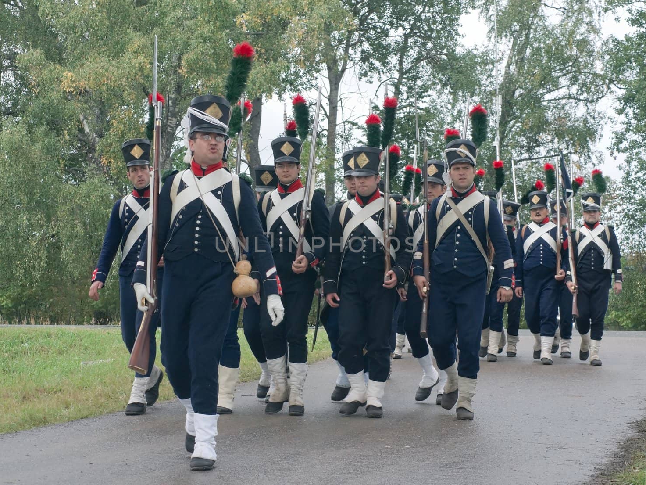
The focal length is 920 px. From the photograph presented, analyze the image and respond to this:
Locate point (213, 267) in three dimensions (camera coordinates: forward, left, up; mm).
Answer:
(6170, 734, -168)

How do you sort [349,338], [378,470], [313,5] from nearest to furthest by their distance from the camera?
[378,470] → [349,338] → [313,5]

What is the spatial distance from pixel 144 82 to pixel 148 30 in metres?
2.15

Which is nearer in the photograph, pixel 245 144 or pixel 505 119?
pixel 245 144

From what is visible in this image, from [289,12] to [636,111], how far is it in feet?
44.5

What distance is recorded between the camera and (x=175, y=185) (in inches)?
252

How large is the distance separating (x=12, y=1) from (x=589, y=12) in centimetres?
2037

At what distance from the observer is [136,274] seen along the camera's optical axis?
250 inches

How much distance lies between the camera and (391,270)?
812cm

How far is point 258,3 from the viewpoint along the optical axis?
25.2m

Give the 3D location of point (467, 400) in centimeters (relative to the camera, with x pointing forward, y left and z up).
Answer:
(795, -125, -137)

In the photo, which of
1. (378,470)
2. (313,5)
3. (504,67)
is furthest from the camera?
(504,67)

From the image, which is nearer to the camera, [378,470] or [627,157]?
[378,470]

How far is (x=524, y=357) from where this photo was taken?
14.0 meters

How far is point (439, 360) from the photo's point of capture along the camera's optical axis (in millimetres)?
8416

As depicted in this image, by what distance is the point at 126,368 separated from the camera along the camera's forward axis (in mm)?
11292

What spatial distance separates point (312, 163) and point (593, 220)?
20.2 ft

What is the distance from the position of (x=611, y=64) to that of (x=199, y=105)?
28.8 meters

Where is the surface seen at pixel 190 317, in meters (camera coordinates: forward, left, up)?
(6.15, 0.89, -0.51)

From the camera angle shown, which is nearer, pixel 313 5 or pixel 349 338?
pixel 349 338

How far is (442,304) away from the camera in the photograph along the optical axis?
8.20 m

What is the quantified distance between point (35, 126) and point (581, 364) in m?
20.1

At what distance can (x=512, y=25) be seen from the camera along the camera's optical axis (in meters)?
35.6
